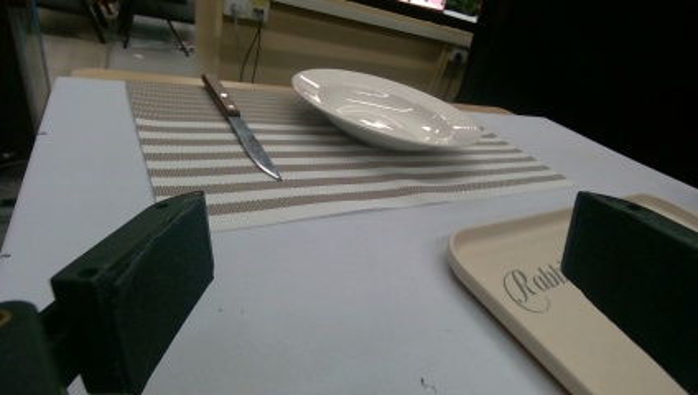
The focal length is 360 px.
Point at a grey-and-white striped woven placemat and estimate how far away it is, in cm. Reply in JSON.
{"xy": [344, 176], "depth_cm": 29.5}
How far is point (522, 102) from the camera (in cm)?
124.1
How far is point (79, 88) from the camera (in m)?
0.314
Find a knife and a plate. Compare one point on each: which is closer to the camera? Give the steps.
Knife: pixel (255, 152), depth ≈ 28.8 cm
Plate: pixel (389, 114), depth ≈ 44.3 cm
Compare the depths: 28.8 < 44.3
Answer: knife
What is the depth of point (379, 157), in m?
0.348
